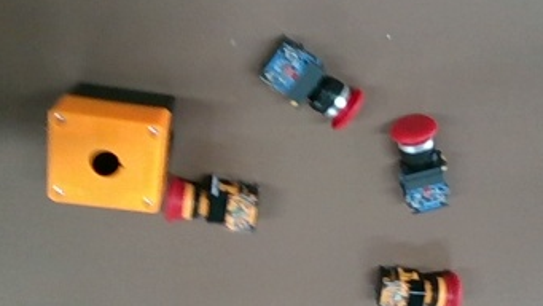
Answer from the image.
(1) Is the orange box located at x=110, y=134 too wide for a parallel gripper with a 5 centimeters stroke?
Solution: yes
(2) Which way along the image's horizontal axis does the orange box located at x=110, y=134 need to go to meet the red-capped button located at x=414, y=129? Reply with left or right.
Solution: right
